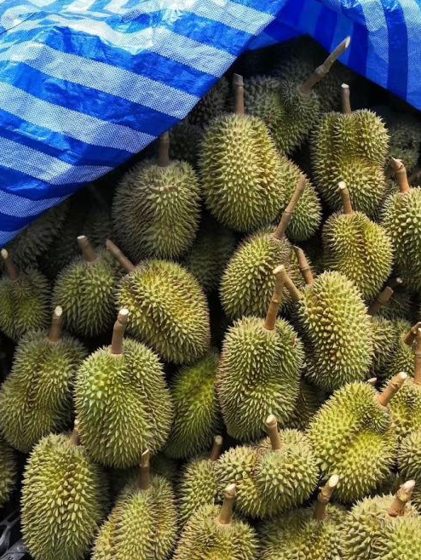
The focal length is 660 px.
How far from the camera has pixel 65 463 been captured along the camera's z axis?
187 cm

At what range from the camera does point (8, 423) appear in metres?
2.00

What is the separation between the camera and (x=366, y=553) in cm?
155

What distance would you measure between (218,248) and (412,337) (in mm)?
680

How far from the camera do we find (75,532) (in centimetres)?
184

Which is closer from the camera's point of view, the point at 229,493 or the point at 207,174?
the point at 229,493

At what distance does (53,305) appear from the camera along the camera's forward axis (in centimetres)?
208

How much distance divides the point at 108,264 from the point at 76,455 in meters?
0.56

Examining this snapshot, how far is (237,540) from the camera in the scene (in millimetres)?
1730

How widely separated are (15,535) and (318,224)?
1364 millimetres

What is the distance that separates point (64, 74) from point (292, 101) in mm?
795

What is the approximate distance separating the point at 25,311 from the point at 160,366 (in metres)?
0.49

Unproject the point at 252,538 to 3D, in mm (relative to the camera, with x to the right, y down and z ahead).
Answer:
(112, 675, 1755)

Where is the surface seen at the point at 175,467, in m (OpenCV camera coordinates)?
(-0.10, 0.57, 2.03)

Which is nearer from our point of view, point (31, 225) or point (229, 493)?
point (229, 493)

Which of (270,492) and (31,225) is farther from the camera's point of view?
(31,225)

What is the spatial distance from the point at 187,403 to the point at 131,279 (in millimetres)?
400

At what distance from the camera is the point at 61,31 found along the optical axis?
1847 millimetres

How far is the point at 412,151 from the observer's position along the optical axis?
2.44 meters

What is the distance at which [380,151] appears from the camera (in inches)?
88.0

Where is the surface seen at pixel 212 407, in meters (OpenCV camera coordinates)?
(0.01, 0.37, 1.96)
